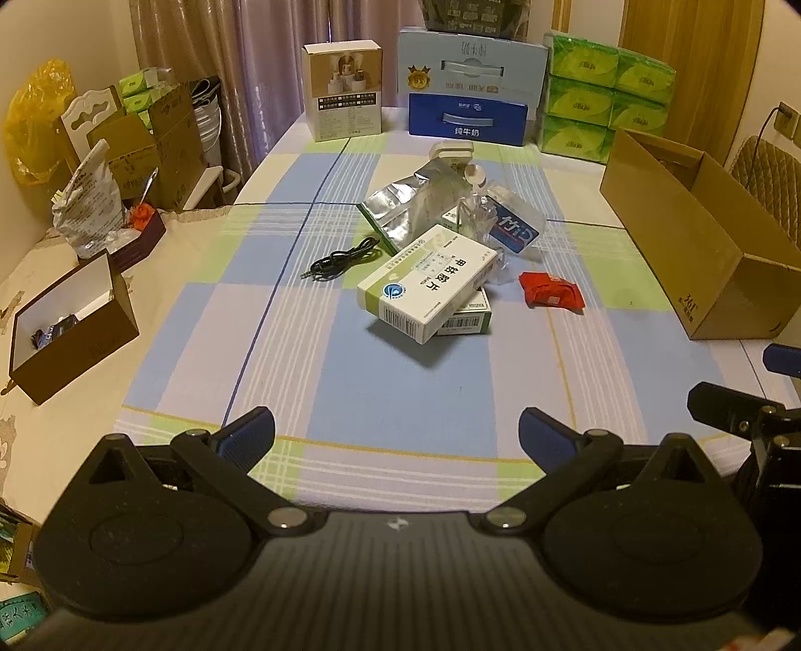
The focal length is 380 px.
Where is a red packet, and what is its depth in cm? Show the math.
Location: (551, 293)
Edges: (549, 307), (554, 276)
Size in pixels = sqrt((554 - 549)^2 + (307 - 276)^2) = 31 px
True size ≈ 3.2 cm
Depth = focal length * true size / size in pixels = 380 * 3.2 / 31 = 39.2 cm
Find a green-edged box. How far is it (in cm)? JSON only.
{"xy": [468, 321], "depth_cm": 32.5}
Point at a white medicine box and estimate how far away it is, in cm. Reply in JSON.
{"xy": [426, 283], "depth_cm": 30.7}
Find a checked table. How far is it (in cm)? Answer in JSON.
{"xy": [401, 381], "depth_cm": 30.7}
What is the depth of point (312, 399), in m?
0.293
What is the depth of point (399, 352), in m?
0.326
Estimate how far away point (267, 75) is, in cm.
131.0
